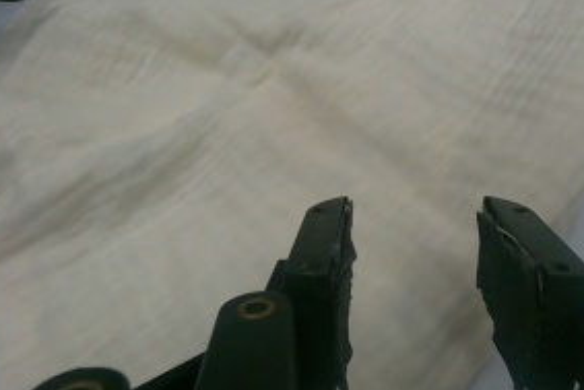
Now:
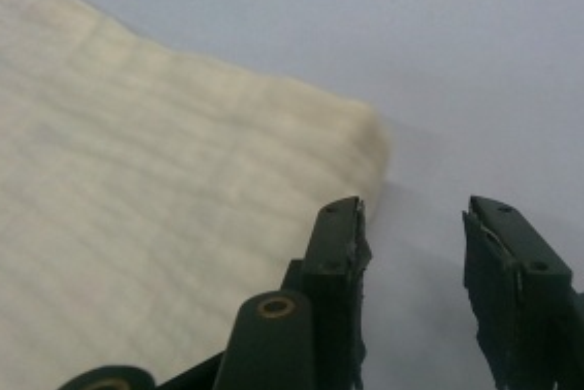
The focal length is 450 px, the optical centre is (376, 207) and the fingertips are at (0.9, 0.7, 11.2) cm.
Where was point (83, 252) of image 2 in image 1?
[388, 55]
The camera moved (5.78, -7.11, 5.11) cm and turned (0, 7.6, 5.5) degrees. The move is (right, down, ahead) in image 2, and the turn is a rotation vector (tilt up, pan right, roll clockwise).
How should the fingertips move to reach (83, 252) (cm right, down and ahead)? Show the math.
Same point in image 1: (388, 55)
Lens distortion: small
With the camera's turn undone = (388, 55) rotated by (0, -7.6, -5.5) degrees = (313, 56)
Disparity in x = 313 - 83 = 230 px
Pixels from centre = 313 - 376 = -63 px
Depth = (focal length * move right - pixels from centre * move ahead) / disparity = (450 * 5.78 - (-63) * 5.11) / 230 = (2601 - (-321.93)) / 230 = 2922.93 / 230 = 12.7 cm
Right of the camera = (x - centre x) * depth / focal length = (83 - 376) * 12.7 / 450 = -8.3 cm
Down from the camera = (y - centre y) * depth / focal length = (252 - 207) * 12.7 / 450 = 1.3 cm
From the fingertips = (right, down, depth) - fingertips = (-8.3, 1.3, 12.7) - (0.9, 0.7, 11.2) = (-9.2, 0.6, 1.5) cm
Is that point where the fingertips would close? no
